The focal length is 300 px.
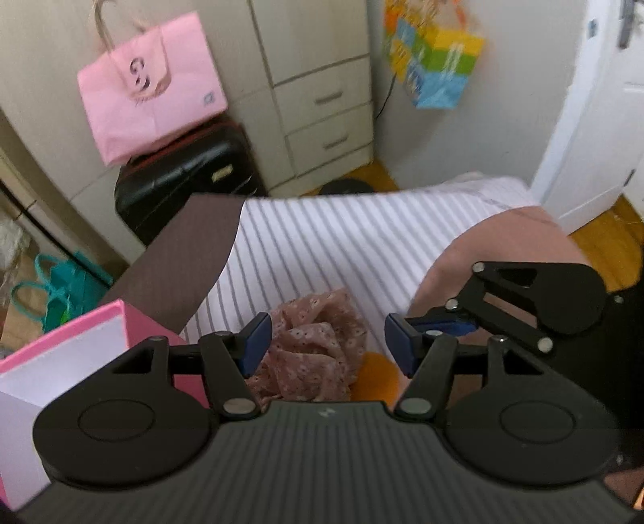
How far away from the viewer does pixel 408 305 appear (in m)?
0.219

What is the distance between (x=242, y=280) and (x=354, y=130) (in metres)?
0.938

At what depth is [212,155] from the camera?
0.602 meters

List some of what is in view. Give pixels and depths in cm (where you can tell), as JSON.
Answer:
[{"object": "striped sheet", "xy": [322, 241], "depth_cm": 26.1}, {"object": "crumpled pink floral cloth", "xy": [309, 347], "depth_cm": 14.7}, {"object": "pink box", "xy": [60, 354]}]

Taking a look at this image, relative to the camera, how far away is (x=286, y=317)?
0.166 meters

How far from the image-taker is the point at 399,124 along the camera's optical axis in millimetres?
932

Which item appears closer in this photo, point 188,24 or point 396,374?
point 396,374

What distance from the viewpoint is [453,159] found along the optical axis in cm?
74.2

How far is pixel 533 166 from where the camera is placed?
48.5 centimetres

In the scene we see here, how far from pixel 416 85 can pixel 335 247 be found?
18.55 inches

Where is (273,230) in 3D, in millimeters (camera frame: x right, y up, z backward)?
(-49, 18, -277)

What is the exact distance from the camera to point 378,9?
65.6 cm

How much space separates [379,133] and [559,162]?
740 mm

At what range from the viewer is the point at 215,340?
9.4cm

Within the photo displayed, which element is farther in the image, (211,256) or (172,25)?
(172,25)

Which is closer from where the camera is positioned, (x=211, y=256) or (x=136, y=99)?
(x=211, y=256)

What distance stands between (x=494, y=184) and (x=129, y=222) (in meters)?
0.716

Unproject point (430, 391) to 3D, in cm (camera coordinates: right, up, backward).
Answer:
(2.5, -3.4, -6.3)
